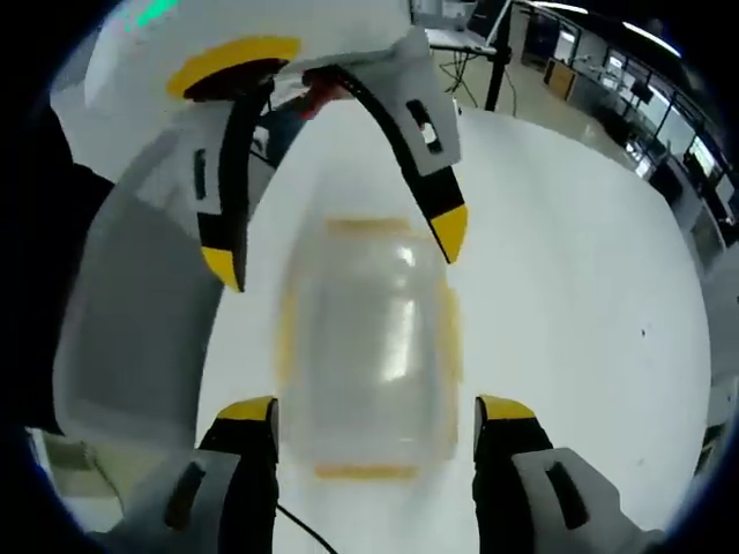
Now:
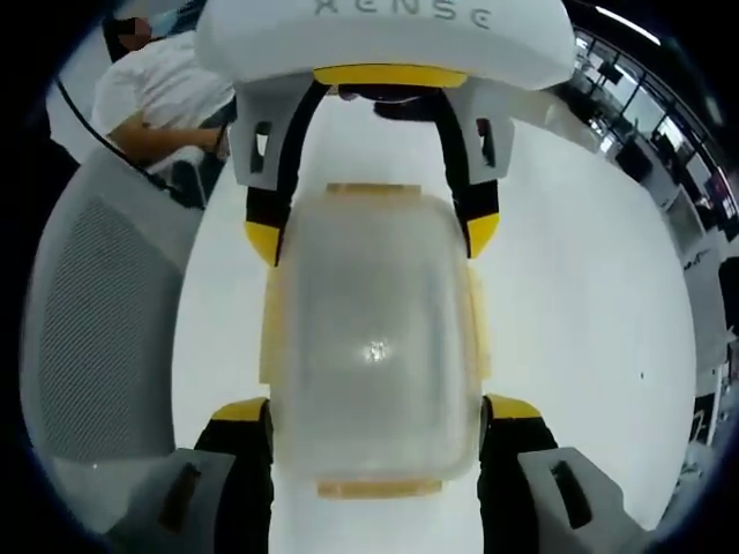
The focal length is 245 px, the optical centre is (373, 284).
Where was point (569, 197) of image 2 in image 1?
[566, 178]
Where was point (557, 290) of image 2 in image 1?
[545, 232]
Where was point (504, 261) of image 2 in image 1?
[498, 205]
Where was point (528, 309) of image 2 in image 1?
[517, 237]
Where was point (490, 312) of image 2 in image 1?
[485, 232]
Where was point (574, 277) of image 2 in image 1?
[563, 228]
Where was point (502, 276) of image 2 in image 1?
[496, 213]
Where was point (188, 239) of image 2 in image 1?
[267, 178]
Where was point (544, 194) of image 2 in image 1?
[541, 172]
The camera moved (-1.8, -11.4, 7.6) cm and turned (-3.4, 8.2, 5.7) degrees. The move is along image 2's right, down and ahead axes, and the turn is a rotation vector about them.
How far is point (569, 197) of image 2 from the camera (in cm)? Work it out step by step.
In image 1: (566, 178)
Lens distortion: too large to triangulate
Depth by eye ≈ 27.1 cm
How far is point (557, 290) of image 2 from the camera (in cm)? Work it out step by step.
In image 1: (545, 232)
Lens distortion: too large to triangulate
Depth by eye ≈ 21.2 cm
